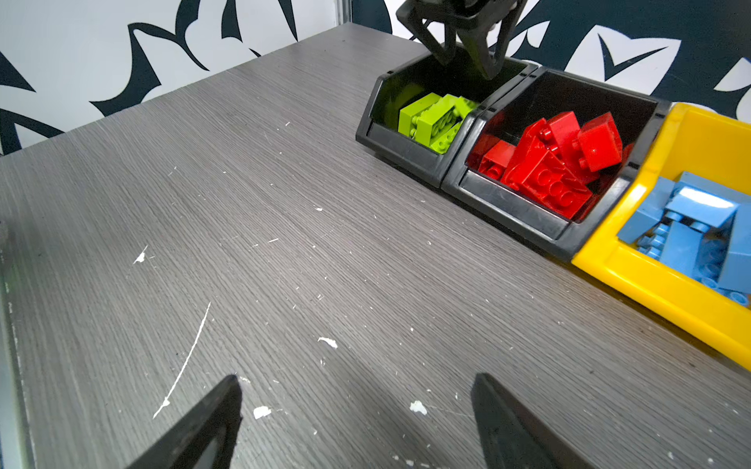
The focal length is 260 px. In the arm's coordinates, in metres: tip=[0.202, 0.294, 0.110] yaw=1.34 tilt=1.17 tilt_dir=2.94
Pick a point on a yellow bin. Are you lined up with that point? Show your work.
Yellow bin: at (658, 287)
Where the gripper would land, going straight down: (367, 426)
Gap right in the image ~ 0.205 m
Gap up in the image ~ 0.067 m
Image right, in the arm's axes = (cos(yaw), sin(yaw)) = (cos(1.34), sin(1.34)) = (0.229, 0.973)
Image up, in the arm's axes = (-sin(yaw), cos(yaw)) = (-0.973, 0.229)
Move = gap right * image right + gap up * image up = 0.205 * (0.229, 0.973) + 0.067 * (-0.973, 0.229) = (-0.018, 0.215) m
Target = tip + move = (0.202, 0.294) + (-0.018, 0.215) = (0.184, 0.509) m
Distance to move = sqrt((-0.018)**2 + 0.215**2) = 0.216 m
Lined up (within 0.02 m)? 0.216 >= 0.02, so no
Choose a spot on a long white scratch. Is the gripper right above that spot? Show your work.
Long white scratch: at (165, 403)
Where the gripper would land, going straight down: (367, 426)
Gap right in the image ~ -0.140 m
Gap up in the image ~ 0.014 m
Image right, in the arm's axes = (cos(yaw), sin(yaw)) = (cos(1.34), sin(1.34)) = (0.229, 0.973)
Image up, in the arm's axes = (-sin(yaw), cos(yaw)) = (-0.973, 0.229)
Move = gap right * image right + gap up * image up = -0.140 * (0.229, 0.973) + 0.014 * (-0.973, 0.229) = (-0.046, -0.133) m
Target = tip + move = (0.202, 0.294) + (-0.046, -0.133) = (0.156, 0.161) m
Distance to move = sqrt((-0.046)**2 + (-0.133)**2) = 0.141 m
Lined up (within 0.02 m)? 0.141 >= 0.02, so no
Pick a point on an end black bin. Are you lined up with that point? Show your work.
End black bin: at (551, 92)
Where the gripper would land, going straight down: (367, 426)
Gap right in the image ~ 0.220 m
Gap up in the image ~ 0.282 m
Image right, in the arm's axes = (cos(yaw), sin(yaw)) = (cos(1.34), sin(1.34)) = (0.229, 0.973)
Image up, in the arm's axes = (-sin(yaw), cos(yaw)) = (-0.973, 0.229)
Move = gap right * image right + gap up * image up = 0.220 * (0.229, 0.973) + 0.282 * (-0.973, 0.229) = (-0.224, 0.279) m
Target = tip + move = (0.202, 0.294) + (-0.224, 0.279) = (-0.022, 0.573) m
Distance to move = sqrt((-0.224)**2 + 0.279**2) = 0.358 m
Lined up (within 0.02 m)? 0.358 >= 0.02, so no
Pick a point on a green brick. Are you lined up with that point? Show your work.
Green brick: at (436, 119)
Where the gripper would land, going straight down: (367, 426)
Gap right in the image ~ 0.090 m
Gap up in the image ~ 0.266 m
Image right, in the arm's axes = (cos(yaw), sin(yaw)) = (cos(1.34), sin(1.34)) = (0.229, 0.973)
Image up, in the arm's axes = (-sin(yaw), cos(yaw)) = (-0.973, 0.229)
Move = gap right * image right + gap up * image up = 0.090 * (0.229, 0.973) + 0.266 * (-0.973, 0.229) = (-0.238, 0.148) m
Target = tip + move = (0.202, 0.294) + (-0.238, 0.148) = (-0.036, 0.442) m
Distance to move = sqrt((-0.238)**2 + 0.148**2) = 0.280 m
Lined up (within 0.02 m)? 0.280 >= 0.02, so no
